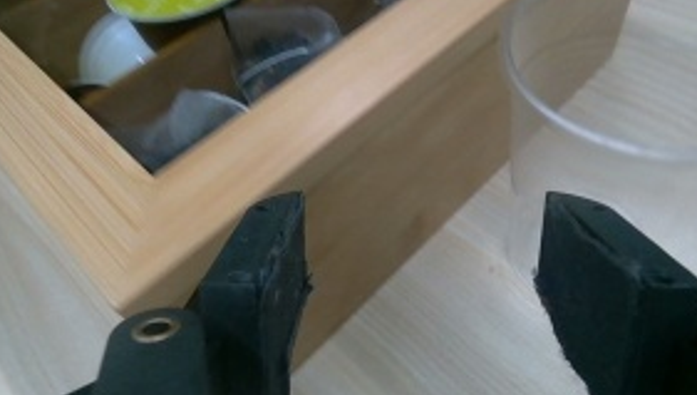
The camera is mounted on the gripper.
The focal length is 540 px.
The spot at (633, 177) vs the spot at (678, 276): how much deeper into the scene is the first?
The gap is 48 mm.
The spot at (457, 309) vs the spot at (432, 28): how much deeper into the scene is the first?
The gap is 42 mm.
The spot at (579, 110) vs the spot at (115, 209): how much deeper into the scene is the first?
The gap is 114 mm.
